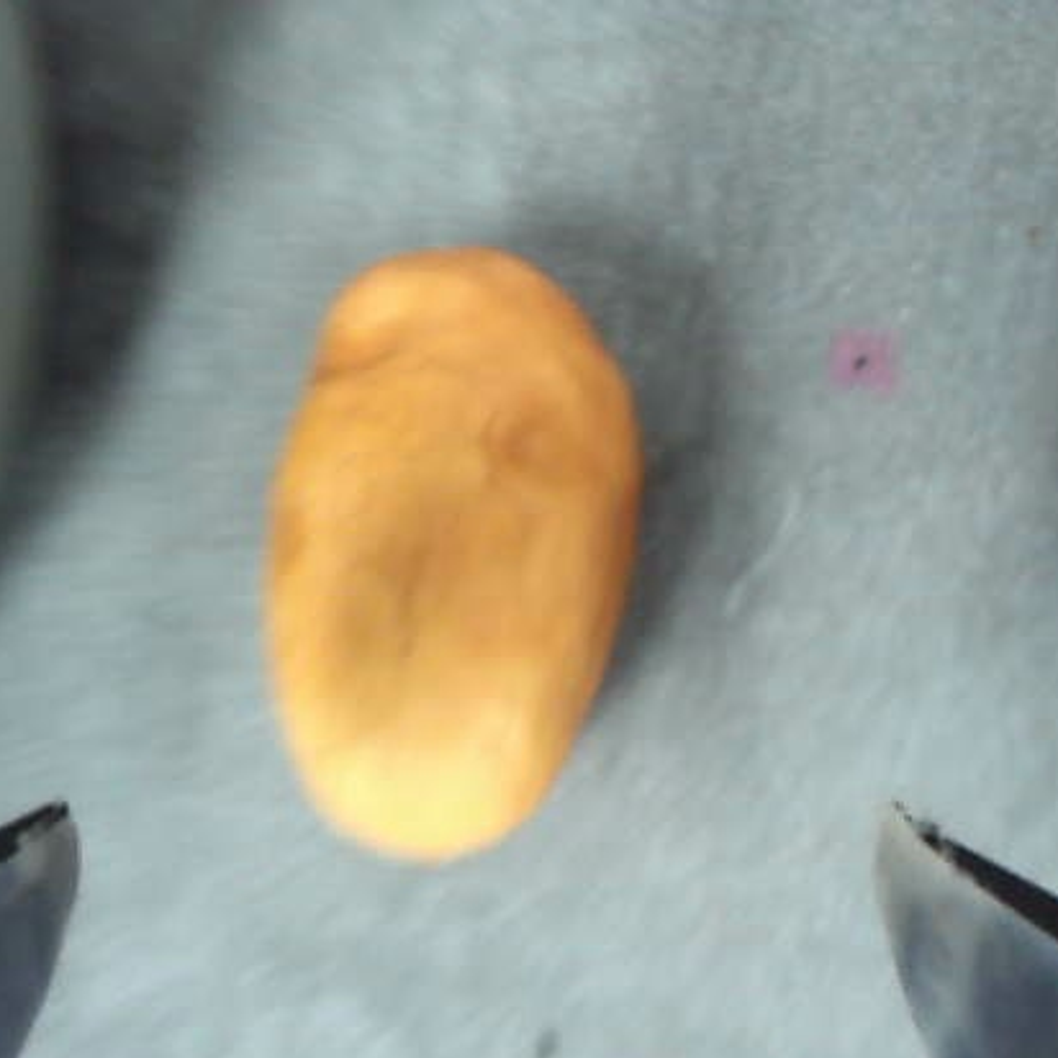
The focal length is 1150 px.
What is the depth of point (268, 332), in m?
0.233
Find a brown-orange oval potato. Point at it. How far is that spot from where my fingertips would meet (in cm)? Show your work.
Where the fingertips would meet: at (499, 836), depth ≈ 13.4 cm
Brown-orange oval potato: at (455, 502), depth ≈ 16.4 cm
Forward = object depth - fingertip depth = 16.4 - 13.4 = 3.0 cm
Right of the fingertips ≈ -0.6 cm
Down from the fingertips ≈ -4.2 cm
Distance = √(forward² + right² + down²) = √(3.0² + (-0.6)² + (-4.2)²) = 5.2 cm
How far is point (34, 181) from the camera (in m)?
0.216
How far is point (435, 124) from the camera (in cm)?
22.3
